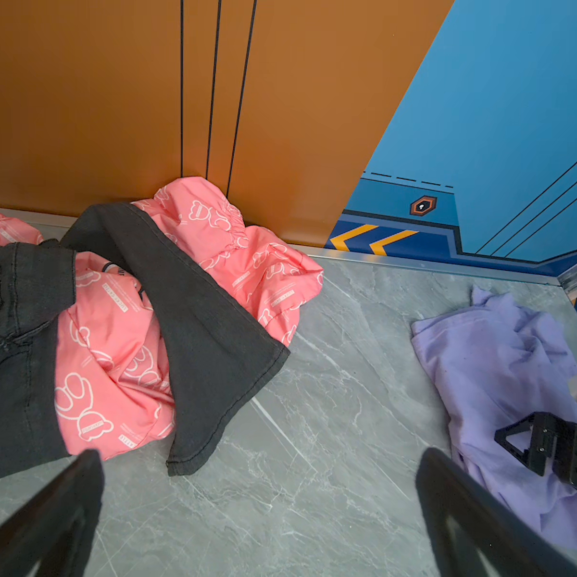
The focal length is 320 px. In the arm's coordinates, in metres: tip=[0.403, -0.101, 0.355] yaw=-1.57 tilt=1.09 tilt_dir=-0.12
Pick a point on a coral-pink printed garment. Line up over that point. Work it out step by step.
Coral-pink printed garment: pixel (107, 369)
Going straight down, the gripper lands at: (198, 513)
Offset right in the image ≈ -0.111 m
Offset up in the image ≈ 0.117 m
Image right, in the arm's axes = (cos(yaw), sin(yaw)) = (cos(-1.57), sin(-1.57)) = (0.001, -1.000)
Image up, in the arm's axes = (-sin(yaw), cos(yaw)) = (1.000, 0.001)
Move = offset right × image right + offset up × image up = -0.111 × (0.001, -1.000) + 0.117 × (1.000, 0.001) = (0.117, 0.111) m
Goal = tip + move = (0.403, -0.101) + (0.117, 0.111) = (0.520, 0.010) m
Length of the move = √(0.117² + 0.111²) = 0.161 m
Lined up before moving (within 0.02 m)? 0.161 ≥ 0.02, so no
